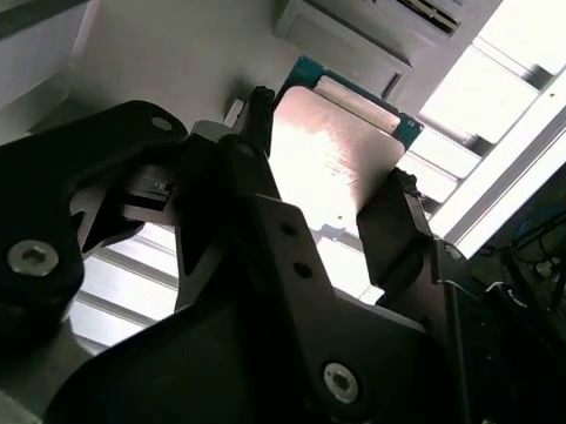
[INFO] the surface at (x=546, y=282) z distance from camera (m): 1.284
[INFO] Euclidean distance the surface at (x=534, y=187) to the surface at (x=428, y=102) (m): 0.076
[INFO] range to the surface at (x=51, y=105) (m): 0.214
[INFO] depth reading for the surface at (x=534, y=187) (m): 0.234
[INFO] the surface at (x=141, y=11) behind the surface at (x=197, y=291) (depth) (m): 0.091
[INFO] depth of the surface at (x=384, y=66) (m): 0.184
[INFO] measured distance the surface at (x=197, y=291) to the surface at (x=51, y=105) (m): 0.161
[INFO] the surface at (x=428, y=102) camera depth (m): 0.211
